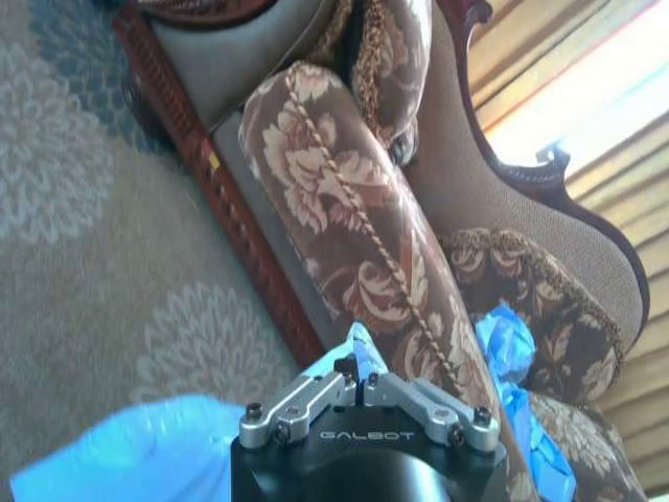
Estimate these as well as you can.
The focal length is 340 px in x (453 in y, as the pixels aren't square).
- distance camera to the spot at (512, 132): 191.0cm
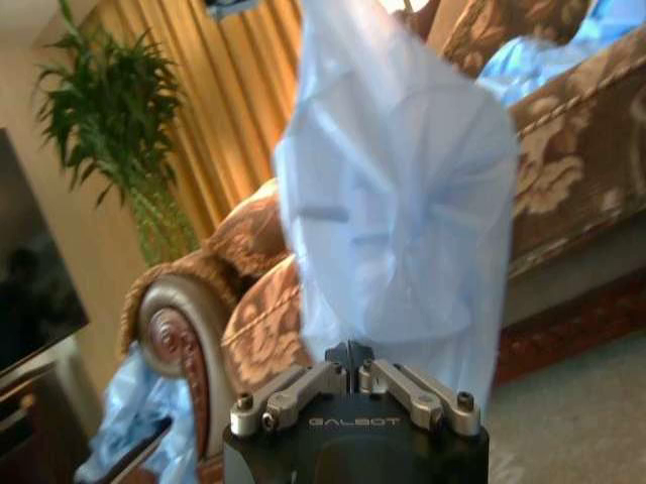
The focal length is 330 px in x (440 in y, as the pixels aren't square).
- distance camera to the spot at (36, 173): 194.0cm
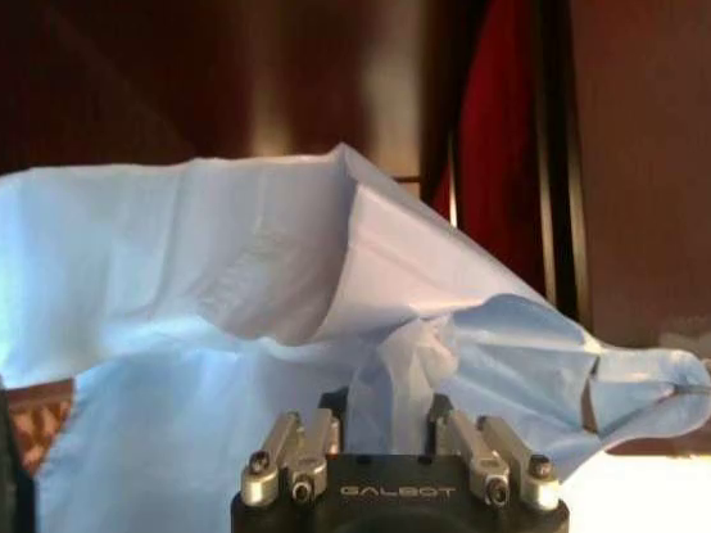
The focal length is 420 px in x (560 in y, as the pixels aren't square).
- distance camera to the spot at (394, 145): 94.2cm
